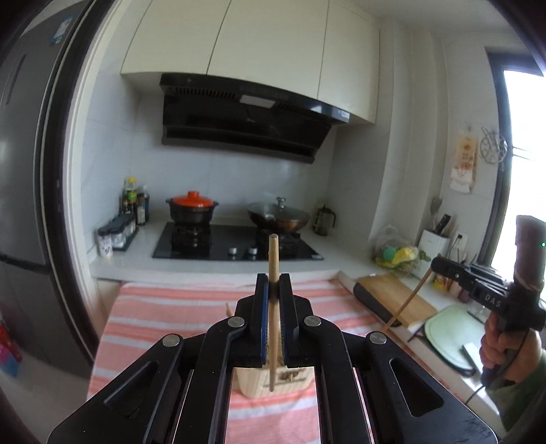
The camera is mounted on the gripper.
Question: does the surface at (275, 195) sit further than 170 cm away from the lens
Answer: no

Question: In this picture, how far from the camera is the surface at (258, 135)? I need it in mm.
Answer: 1040 mm

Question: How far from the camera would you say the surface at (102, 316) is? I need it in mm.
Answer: 587 mm

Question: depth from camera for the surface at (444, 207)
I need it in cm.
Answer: 87.8 cm

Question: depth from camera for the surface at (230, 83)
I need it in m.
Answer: 0.706 m

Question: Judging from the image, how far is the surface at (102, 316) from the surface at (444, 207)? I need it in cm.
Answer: 172.9 cm

